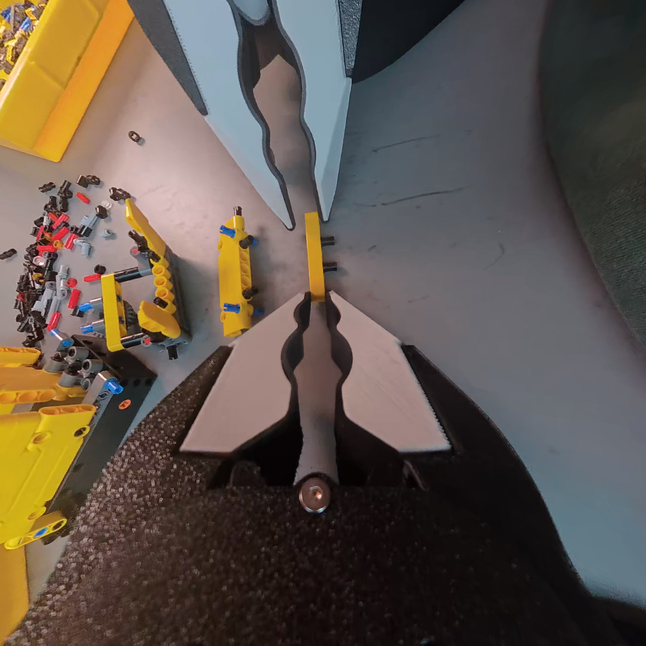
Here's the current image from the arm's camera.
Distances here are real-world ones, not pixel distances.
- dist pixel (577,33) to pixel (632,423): 0.17m.
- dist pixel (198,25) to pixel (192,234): 0.11m.
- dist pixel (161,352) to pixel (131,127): 0.21m.
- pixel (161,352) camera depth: 0.19m.
